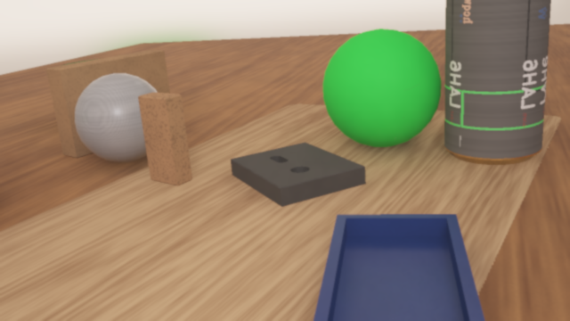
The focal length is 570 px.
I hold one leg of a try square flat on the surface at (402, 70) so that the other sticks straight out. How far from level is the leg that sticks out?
27°
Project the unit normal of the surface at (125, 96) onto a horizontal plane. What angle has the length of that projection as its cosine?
38°
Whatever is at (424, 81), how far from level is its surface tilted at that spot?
77°
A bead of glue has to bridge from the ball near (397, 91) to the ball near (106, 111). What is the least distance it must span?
10 cm
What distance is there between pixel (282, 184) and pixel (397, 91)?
9 cm
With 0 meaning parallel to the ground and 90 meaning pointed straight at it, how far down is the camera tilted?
17°
